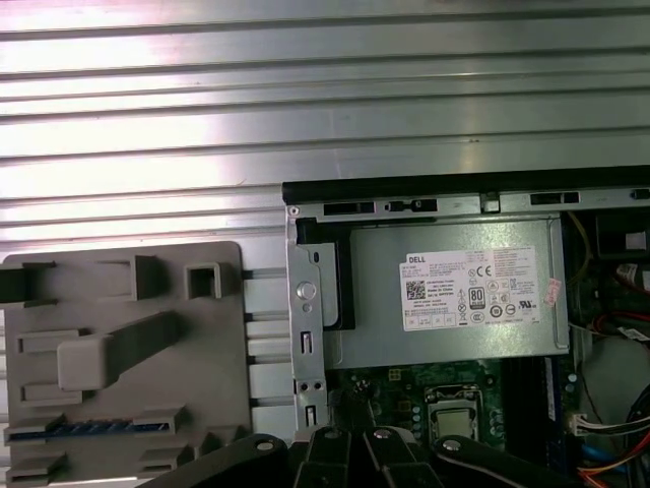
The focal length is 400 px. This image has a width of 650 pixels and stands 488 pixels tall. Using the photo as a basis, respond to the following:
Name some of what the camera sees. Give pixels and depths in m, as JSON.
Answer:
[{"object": "case", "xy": [307, 337], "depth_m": 0.207}, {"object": "grey holder block", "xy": [122, 306], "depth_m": 0.366}]

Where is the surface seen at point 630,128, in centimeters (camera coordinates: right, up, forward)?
(29.9, 11.8, 38.8)

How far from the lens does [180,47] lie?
0.382 m

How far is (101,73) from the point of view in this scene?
1.247 ft

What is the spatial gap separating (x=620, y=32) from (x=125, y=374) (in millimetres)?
574

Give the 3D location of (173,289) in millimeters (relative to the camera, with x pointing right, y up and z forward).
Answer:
(-138, -37, 369)

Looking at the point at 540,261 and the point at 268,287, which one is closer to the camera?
the point at 540,261

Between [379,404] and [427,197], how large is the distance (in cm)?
21.9

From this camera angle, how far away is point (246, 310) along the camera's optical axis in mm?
375

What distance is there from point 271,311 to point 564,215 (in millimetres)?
250

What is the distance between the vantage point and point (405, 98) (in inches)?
15.15

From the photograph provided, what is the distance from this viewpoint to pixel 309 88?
1.256 feet

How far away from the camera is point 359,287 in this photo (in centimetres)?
22.0

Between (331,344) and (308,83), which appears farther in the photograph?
(308,83)

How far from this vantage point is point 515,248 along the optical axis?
0.732ft

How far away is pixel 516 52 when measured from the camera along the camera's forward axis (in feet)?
1.273

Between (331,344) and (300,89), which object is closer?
(331,344)

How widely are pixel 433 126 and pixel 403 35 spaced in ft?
0.307
